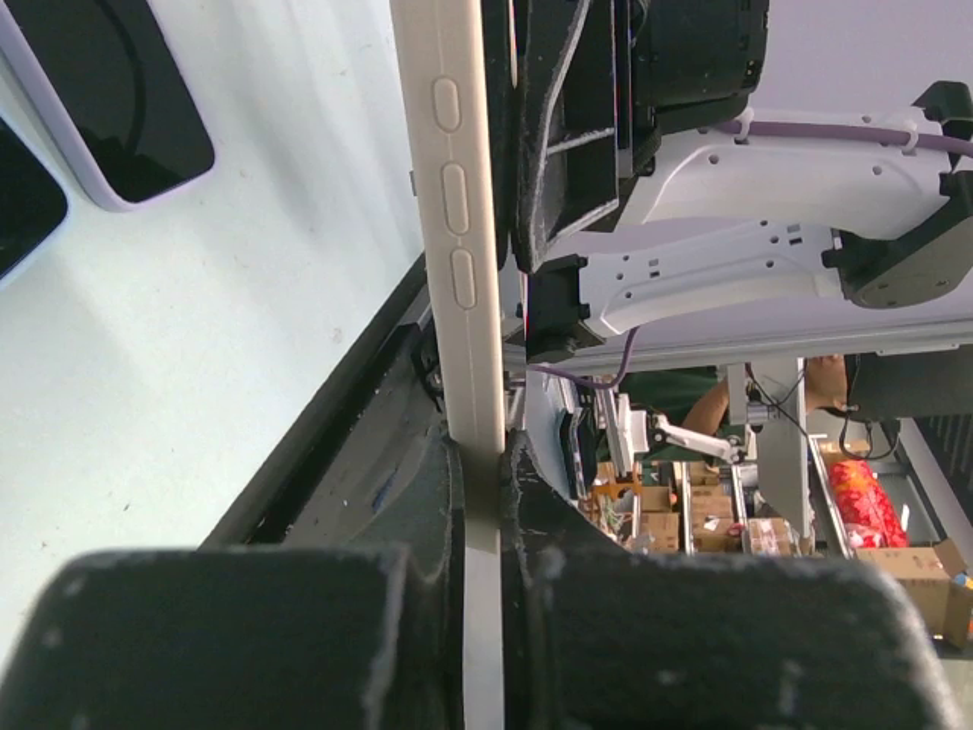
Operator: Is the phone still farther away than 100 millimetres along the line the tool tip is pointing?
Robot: yes
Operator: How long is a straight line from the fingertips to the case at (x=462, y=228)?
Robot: about 66 millimetres
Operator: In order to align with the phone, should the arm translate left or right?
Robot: left
